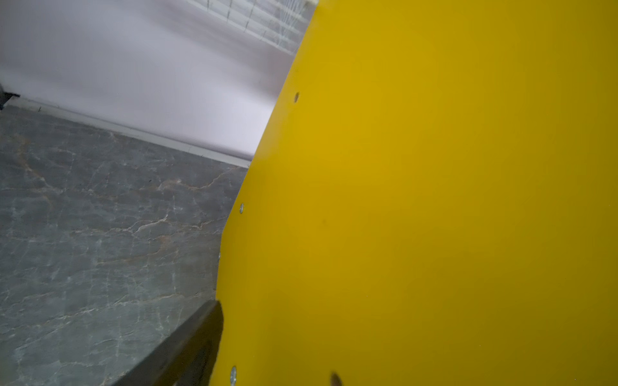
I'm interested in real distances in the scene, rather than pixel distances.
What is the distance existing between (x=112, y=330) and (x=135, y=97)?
0.297 metres

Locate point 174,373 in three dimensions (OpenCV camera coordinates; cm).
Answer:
(-4.1, 5.2, 6.5)

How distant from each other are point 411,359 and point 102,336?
317mm

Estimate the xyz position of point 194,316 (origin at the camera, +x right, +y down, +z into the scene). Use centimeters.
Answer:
(-4.3, 4.3, 7.9)

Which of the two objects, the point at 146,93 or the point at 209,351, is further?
the point at 146,93

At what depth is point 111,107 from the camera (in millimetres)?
340

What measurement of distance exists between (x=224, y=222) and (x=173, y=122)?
0.613 ft

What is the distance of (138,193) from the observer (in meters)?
0.313

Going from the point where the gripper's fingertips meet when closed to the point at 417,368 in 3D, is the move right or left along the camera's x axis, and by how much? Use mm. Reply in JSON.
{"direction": "right", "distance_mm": 27}

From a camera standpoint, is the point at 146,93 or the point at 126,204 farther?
the point at 146,93

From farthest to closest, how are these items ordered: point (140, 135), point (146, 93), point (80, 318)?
point (140, 135) > point (146, 93) > point (80, 318)

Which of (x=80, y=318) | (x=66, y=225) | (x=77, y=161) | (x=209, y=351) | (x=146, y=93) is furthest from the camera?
(x=146, y=93)

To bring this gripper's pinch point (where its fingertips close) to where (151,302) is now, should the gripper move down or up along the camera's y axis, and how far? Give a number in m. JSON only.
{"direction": "down", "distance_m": 0.075}

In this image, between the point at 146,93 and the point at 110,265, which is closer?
the point at 110,265

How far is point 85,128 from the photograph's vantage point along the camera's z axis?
1.055 feet

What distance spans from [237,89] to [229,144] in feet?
0.363

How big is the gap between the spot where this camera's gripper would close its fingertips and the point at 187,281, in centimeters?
26.0

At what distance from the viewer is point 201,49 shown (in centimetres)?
29.6

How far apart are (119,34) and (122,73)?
0.052 m

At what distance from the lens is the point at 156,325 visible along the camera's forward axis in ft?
0.824

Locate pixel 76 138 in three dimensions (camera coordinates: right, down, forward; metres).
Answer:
(-0.339, -0.069, 0.310)

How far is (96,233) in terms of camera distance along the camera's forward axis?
0.877ft

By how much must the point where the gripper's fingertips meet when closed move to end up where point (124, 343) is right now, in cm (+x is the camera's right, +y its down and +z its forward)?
(-20.1, 10.2, 13.8)

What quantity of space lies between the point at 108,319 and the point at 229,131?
0.969 ft

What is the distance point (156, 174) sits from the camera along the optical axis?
13.29 inches

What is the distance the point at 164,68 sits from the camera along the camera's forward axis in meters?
0.308

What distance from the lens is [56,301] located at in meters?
0.224
